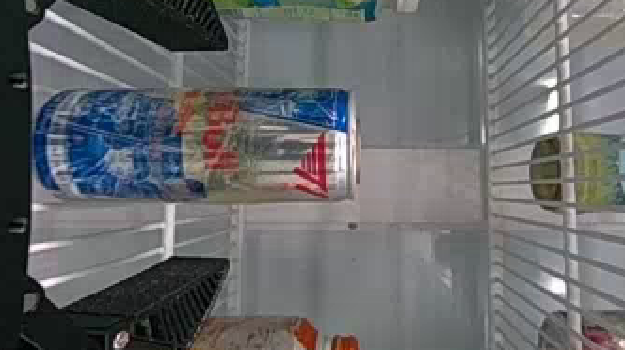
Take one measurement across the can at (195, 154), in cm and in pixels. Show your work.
Actual size ≈ 4.7 cm
Edges: (195, 91), (195, 198)
Size in pixels = 198 − 91 = 107 px
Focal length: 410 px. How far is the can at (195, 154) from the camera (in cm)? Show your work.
Depth = focal length × actual size / size in pixels = 410 × 4.7 / 107 = 18.0 cm
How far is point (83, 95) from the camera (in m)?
0.175
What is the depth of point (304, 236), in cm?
46.0
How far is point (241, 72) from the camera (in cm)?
46.7
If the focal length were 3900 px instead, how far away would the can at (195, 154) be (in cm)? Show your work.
Depth = focal length × actual size / size in pixels = 3900 × 4.7 / 107 = 171.3 cm
